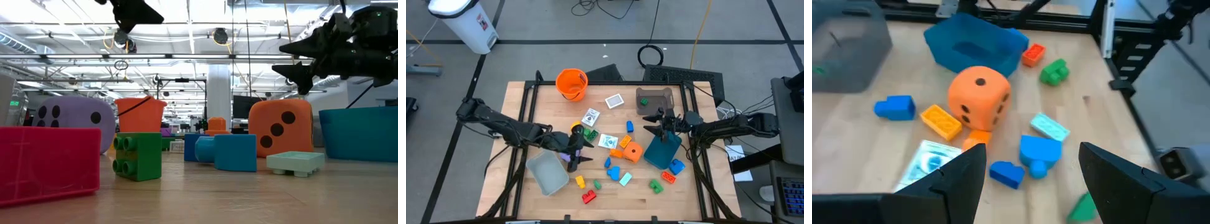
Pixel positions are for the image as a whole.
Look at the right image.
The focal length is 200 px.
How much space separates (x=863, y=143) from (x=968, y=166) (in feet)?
1.078

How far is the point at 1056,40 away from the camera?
555mm

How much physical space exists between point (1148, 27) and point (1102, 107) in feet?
1.284

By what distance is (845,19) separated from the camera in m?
0.449

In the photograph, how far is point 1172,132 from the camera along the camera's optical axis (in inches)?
58.31

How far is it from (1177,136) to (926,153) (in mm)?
1785

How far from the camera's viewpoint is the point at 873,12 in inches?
17.39

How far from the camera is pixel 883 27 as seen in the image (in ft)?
1.411

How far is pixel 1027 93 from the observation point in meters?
0.420

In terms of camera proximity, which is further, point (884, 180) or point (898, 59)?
point (898, 59)

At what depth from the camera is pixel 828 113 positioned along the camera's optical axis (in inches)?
13.67

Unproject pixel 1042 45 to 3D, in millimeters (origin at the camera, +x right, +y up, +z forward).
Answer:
(79, 181, 532)

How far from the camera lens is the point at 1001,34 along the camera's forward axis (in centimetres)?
44.8

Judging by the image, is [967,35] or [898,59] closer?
[898,59]

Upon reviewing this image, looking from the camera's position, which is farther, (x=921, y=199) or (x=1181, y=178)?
(x=1181, y=178)

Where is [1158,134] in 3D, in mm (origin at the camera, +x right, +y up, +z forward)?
(1071, -151, 1461)

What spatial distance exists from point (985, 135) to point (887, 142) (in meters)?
0.161
